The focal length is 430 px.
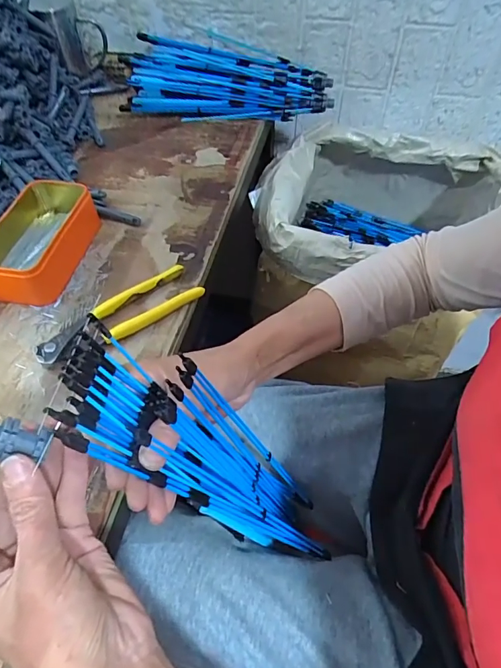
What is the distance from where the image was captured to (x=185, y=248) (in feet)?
1.58

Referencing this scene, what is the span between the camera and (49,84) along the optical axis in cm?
58.1

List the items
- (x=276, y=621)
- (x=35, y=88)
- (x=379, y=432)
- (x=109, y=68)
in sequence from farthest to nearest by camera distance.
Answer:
(x=109, y=68) → (x=35, y=88) → (x=379, y=432) → (x=276, y=621)

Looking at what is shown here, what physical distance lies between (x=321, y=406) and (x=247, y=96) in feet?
1.45

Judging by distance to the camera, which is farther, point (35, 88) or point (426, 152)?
point (426, 152)

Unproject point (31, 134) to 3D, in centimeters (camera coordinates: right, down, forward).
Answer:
(-27.0, -24.6, 52.7)

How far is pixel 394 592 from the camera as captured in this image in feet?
1.26

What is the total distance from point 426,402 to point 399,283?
0.14 metres

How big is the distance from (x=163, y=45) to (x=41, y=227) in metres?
0.36

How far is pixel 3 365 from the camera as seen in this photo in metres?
0.39

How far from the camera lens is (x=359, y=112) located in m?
0.72

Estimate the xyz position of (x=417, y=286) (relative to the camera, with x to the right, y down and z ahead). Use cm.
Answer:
(16.0, -4.5, 40.9)

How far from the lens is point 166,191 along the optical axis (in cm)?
54.1

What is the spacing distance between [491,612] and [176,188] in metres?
0.51

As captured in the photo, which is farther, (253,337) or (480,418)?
(253,337)

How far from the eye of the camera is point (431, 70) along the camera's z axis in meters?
0.68

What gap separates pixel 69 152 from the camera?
573mm

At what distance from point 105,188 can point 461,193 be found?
62.3 centimetres

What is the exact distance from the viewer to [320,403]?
0.45 metres

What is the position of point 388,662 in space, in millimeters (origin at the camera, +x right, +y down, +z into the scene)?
(106, 253, 329)

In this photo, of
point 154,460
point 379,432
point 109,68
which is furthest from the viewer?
point 109,68

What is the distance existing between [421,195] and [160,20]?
1.751 ft

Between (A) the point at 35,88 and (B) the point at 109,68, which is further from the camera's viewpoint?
(B) the point at 109,68
